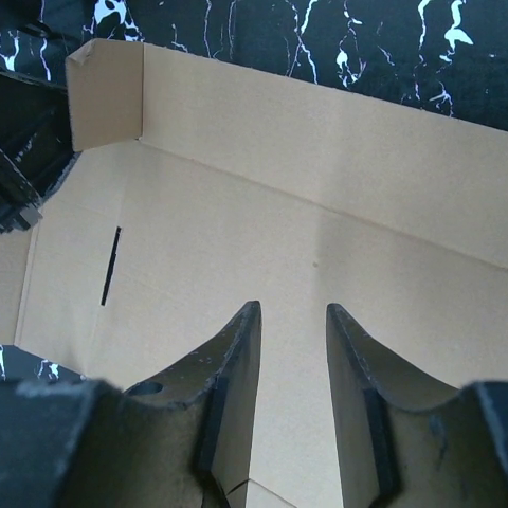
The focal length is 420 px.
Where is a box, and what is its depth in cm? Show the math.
Pixel: (242, 184)
Endpoints: (250, 477), (344, 92)
Apparent size = sqrt((344 - 250)^2 + (477 - 92)^2) = 396 px
Real size ≈ 23.8 cm
Distance from the camera = focal length * real size / apparent size = 420 * 23.8 / 396 = 25.2 cm
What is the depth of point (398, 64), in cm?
20.8
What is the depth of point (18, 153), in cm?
18.8
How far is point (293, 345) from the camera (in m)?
0.24
